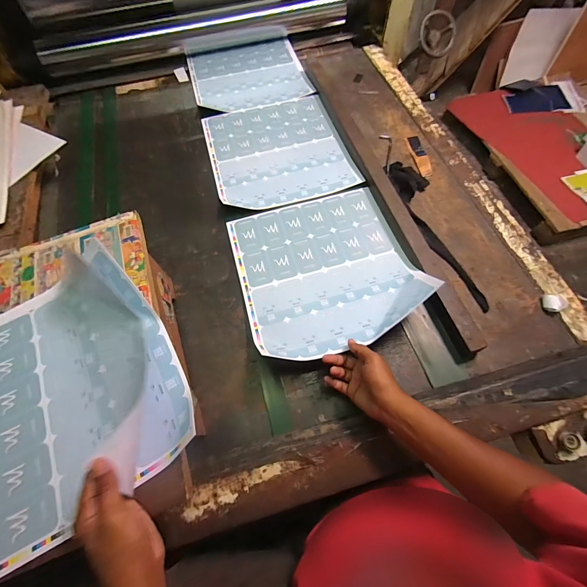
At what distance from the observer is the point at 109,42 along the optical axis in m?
1.029

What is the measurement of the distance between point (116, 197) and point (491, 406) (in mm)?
942

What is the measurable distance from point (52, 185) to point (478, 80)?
8.678ft

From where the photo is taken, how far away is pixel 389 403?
1.483 feet

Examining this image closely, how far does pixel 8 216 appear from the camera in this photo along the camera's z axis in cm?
65.3

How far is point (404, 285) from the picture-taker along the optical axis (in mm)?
610

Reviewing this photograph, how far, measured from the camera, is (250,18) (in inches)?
43.62

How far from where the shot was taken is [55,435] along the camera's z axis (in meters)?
0.434

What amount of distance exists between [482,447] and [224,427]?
393mm

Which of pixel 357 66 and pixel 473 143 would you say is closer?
pixel 357 66

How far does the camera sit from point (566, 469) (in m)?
1.184

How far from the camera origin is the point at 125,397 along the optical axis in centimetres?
42.8

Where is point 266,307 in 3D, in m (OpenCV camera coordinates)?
(-0.055, 0.027, 0.629)

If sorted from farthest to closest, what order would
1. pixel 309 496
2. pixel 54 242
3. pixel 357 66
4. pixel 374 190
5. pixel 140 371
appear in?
pixel 357 66
pixel 374 190
pixel 54 242
pixel 309 496
pixel 140 371

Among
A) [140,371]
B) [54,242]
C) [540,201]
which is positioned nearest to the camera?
[140,371]

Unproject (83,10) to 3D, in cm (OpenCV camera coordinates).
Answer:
(-67.4, -91.0, 99.8)

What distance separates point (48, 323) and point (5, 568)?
0.314m

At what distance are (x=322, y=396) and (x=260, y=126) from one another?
2.518ft

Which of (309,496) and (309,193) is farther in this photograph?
(309,193)

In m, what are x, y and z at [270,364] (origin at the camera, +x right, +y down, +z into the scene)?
(-0.044, 0.135, 0.590)

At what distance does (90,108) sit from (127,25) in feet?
1.059

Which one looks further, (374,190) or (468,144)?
(468,144)

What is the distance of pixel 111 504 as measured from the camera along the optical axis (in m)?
0.318
